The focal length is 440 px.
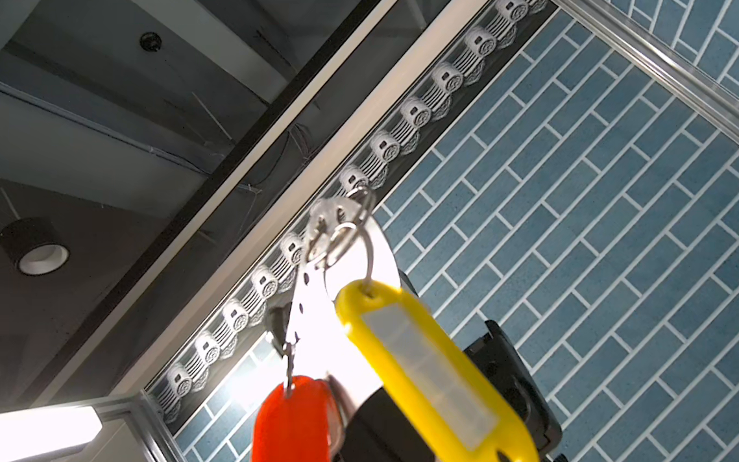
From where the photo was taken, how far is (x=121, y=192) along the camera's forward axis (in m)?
2.305

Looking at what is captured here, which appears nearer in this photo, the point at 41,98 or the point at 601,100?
the point at 601,100

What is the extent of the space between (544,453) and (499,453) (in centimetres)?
6.6

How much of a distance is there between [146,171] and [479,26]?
1.971 meters

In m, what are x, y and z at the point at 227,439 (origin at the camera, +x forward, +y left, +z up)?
(0.814, 0.234, -0.340)

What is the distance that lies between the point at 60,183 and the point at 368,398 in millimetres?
2356

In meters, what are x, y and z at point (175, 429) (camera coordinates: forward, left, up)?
(0.859, 0.332, -0.334)

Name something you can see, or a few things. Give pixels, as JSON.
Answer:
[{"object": "grey slotted plate", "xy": [309, 315]}, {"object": "yellow tag", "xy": [428, 396]}]

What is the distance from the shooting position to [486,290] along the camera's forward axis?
668 mm

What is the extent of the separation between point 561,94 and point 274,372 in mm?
655

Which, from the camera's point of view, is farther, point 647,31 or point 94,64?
point 94,64

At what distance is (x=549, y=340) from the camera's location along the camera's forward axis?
24.25 inches

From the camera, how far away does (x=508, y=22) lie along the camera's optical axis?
72.6 centimetres

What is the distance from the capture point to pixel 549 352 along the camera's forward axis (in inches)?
24.16

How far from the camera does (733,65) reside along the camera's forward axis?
1.676ft

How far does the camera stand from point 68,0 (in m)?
2.060

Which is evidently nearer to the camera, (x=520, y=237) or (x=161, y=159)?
(x=520, y=237)

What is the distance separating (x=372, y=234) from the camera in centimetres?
13.3
